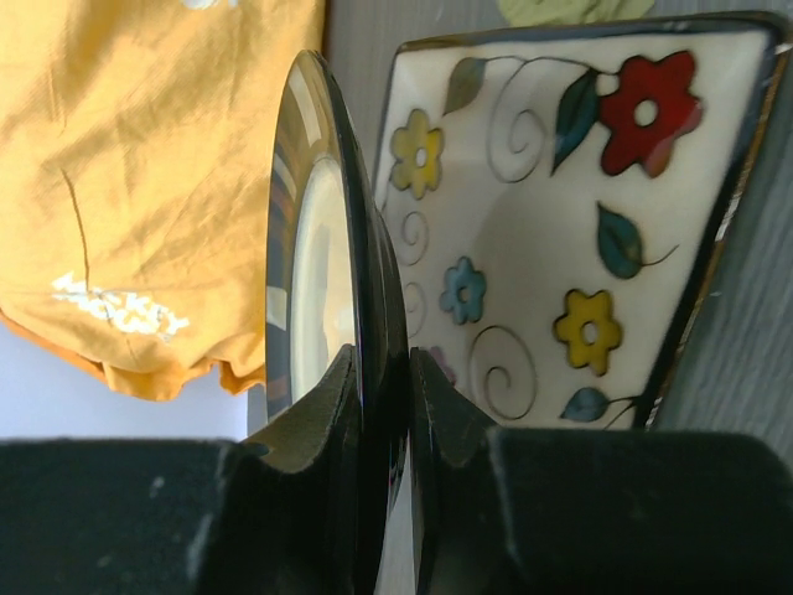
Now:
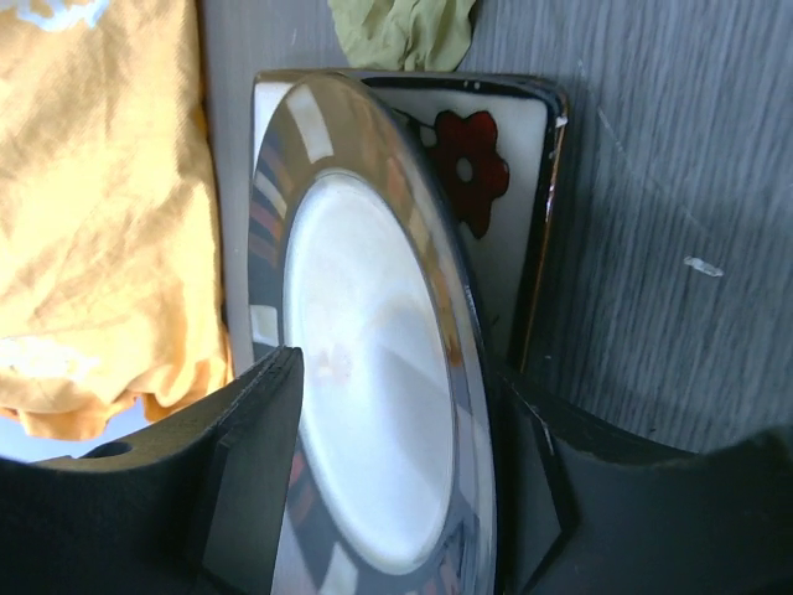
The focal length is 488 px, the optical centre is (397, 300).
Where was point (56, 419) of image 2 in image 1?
[136, 378]
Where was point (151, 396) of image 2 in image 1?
[227, 364]
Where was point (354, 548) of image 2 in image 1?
hidden
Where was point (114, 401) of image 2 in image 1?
[192, 366]
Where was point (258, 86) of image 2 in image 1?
[401, 55]
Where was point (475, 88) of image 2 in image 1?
[678, 29]
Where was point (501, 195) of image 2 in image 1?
[689, 132]
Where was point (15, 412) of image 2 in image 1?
[100, 365]
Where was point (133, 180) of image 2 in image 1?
[248, 150]
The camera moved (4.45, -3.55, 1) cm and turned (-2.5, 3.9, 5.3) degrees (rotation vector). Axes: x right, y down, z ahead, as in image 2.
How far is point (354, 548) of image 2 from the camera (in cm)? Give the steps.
In image 1: hidden, so can't triangulate
Depth by eye ≈ 21.4 cm
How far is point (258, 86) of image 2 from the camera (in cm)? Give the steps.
In image 1: (401, 55)
Lens distortion: small
Corrected for the turn = (401, 55) rotated by (2.5, -3.9, -5.3) degrees = (343, 29)
Shift in x = 343 − 258 = 85 px
Pixels from centre = 343 − 397 = -54 px
Depth = (focal length × move right − pixels from centre × move ahead) / shift = (488 × 4.45 − (-54) × 1) / 85 = (2171.6 − (-54)) / 85 = 2225.6 / 85 = 26.2 cm
